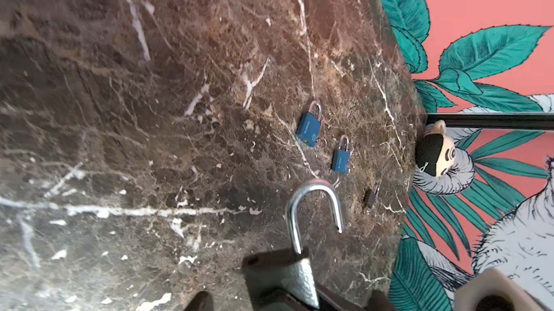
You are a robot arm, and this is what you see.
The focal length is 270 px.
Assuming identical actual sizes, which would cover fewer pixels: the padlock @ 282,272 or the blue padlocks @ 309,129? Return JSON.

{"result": "the blue padlocks"}

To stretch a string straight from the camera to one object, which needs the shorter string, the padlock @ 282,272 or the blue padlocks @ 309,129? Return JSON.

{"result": "the padlock"}

